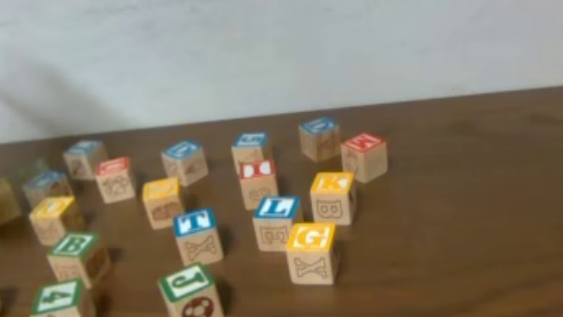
depth reading for pixel (521, 107)	54.5 centimetres
pixel (322, 56) depth	59.4 centimetres
pixel (534, 33) camera distance	56.3 centimetres
more distant of pixel (274, 84) / pixel (409, 230)	pixel (274, 84)
